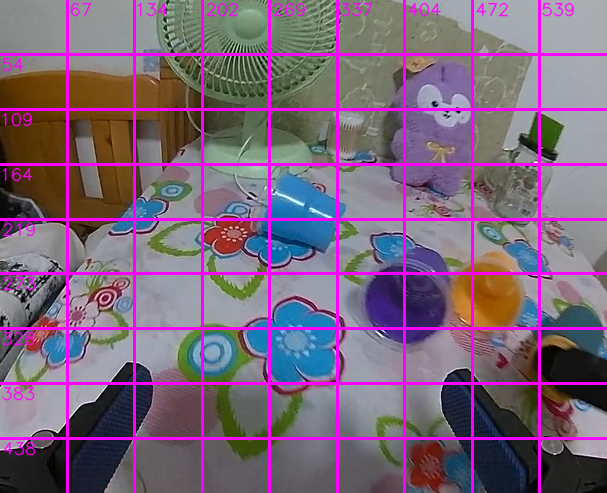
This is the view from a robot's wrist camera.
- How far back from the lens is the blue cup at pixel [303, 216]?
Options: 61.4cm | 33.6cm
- 33.6cm
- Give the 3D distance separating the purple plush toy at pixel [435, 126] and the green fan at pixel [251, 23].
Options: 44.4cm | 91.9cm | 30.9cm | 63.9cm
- 30.9cm
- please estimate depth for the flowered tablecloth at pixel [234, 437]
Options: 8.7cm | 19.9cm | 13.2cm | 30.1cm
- 19.9cm
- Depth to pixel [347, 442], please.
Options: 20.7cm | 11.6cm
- 20.7cm
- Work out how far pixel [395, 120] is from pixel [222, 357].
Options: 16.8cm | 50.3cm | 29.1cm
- 50.3cm
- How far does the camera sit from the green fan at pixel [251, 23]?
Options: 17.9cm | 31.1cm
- 31.1cm
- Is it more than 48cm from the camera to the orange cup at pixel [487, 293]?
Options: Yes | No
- No
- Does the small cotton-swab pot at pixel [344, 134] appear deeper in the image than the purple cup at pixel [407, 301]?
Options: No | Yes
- Yes
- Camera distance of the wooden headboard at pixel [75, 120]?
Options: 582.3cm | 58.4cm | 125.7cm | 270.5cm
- 58.4cm
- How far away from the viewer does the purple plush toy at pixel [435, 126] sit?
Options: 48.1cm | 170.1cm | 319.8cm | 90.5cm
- 48.1cm
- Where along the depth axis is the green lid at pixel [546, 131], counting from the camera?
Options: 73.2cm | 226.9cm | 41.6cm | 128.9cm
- 41.6cm
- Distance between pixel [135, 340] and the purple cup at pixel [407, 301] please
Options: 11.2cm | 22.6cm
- 22.6cm
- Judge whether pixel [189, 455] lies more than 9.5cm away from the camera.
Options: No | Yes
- Yes
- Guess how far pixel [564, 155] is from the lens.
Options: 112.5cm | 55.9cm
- 55.9cm
